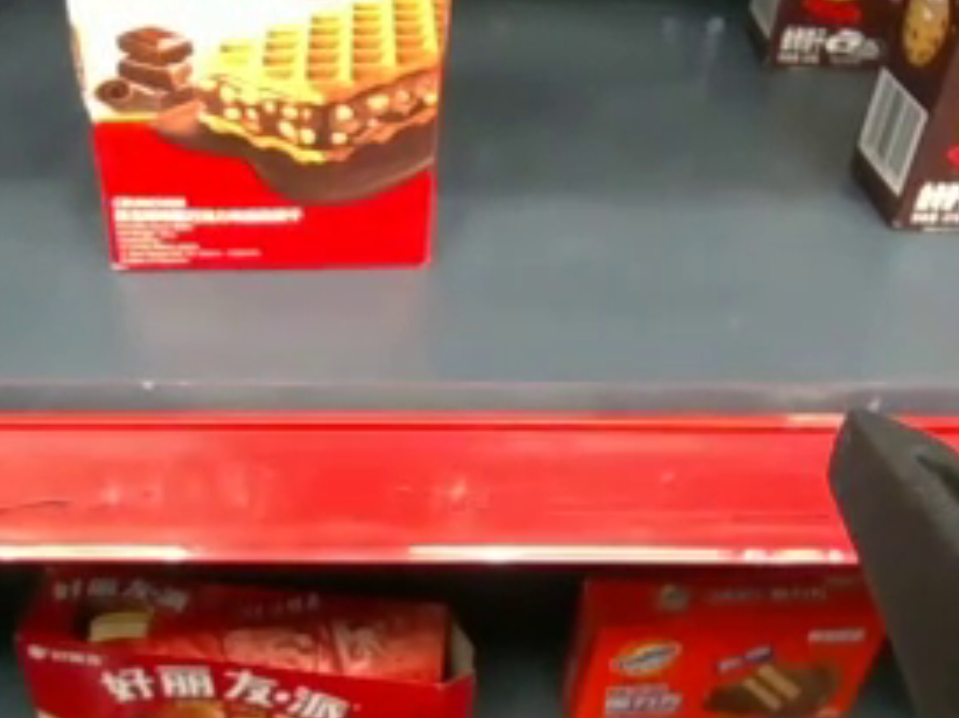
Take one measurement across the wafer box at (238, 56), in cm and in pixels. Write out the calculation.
Actual size ~ 9.8 cm
Opposite edges: (75, 56), (446, 56)
Apparent size = 446 - 75 = 371 px
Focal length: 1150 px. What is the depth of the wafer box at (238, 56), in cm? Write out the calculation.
Distance = focal length * actual size / apparent size = 1150 * 9.8 / 371 = 30.4 cm
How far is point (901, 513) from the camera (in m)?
0.108
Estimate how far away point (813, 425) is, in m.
0.294
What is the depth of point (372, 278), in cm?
33.8
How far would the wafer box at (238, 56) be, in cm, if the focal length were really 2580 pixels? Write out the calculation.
Distance = focal length * actual size / apparent size = 2580 * 9.8 / 371 = 68.2 cm
